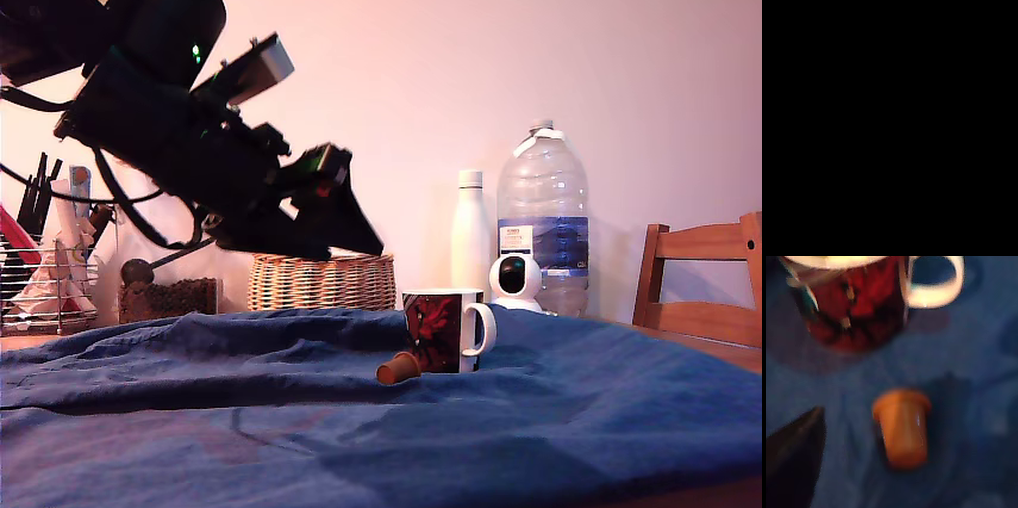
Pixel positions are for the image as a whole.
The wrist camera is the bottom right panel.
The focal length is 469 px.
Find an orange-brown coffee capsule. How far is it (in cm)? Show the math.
Pixel: (903, 427)
Opposite edges: (901, 388), (901, 468)
Span in pixels = 468 − 388 = 80 px
True span ≈ 3.9 cm
Distance from the camera = focal length × true span / span in pixels = 469 × 3.9 / 80 = 22.9 cm
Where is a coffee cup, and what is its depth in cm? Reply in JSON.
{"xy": [849, 260], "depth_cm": 23.0}
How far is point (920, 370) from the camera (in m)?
0.276
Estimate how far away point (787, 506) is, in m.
0.102
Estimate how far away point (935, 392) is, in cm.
26.4
